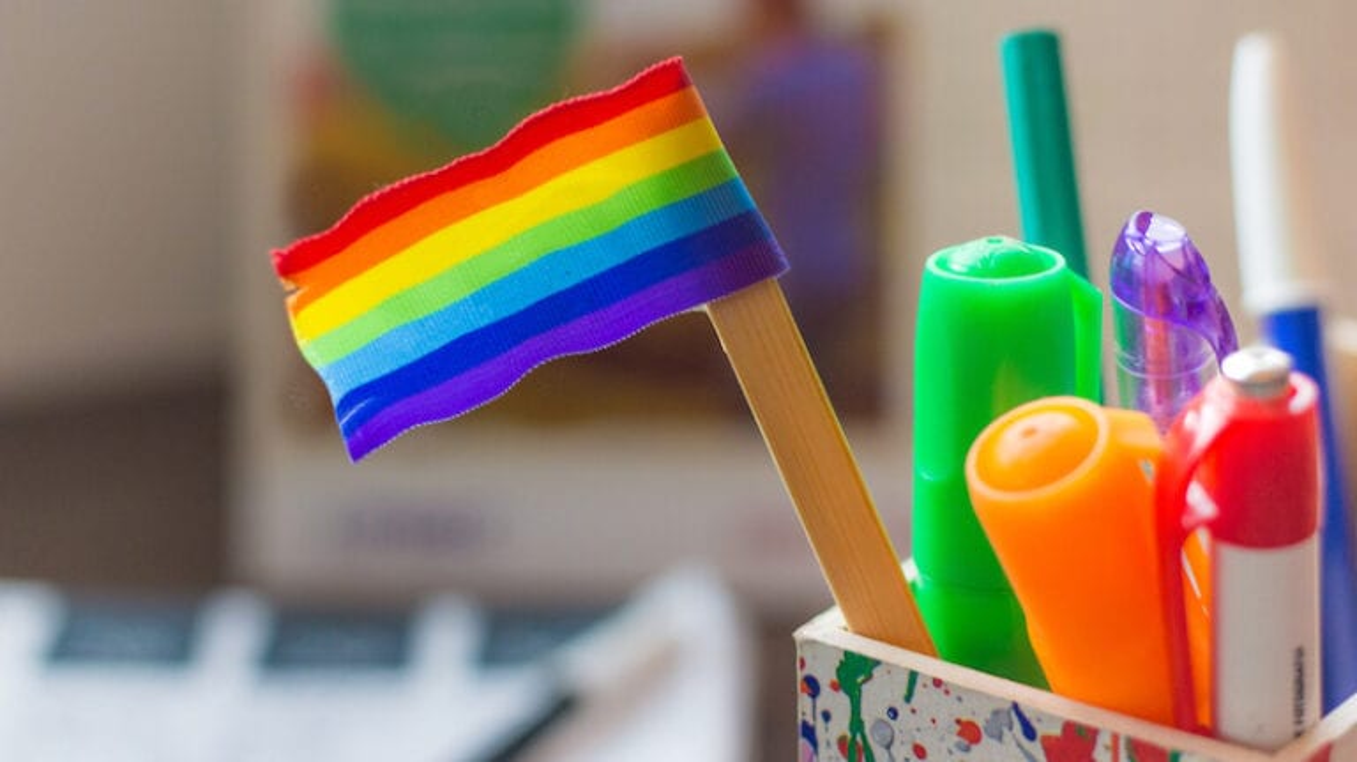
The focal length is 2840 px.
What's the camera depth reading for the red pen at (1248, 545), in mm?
about 345 mm
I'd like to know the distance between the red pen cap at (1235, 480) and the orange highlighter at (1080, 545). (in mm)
about 24 mm
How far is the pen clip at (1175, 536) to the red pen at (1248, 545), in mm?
about 10 mm
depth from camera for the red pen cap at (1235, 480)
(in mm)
about 342 mm
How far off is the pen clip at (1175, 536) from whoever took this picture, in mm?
about 352 mm
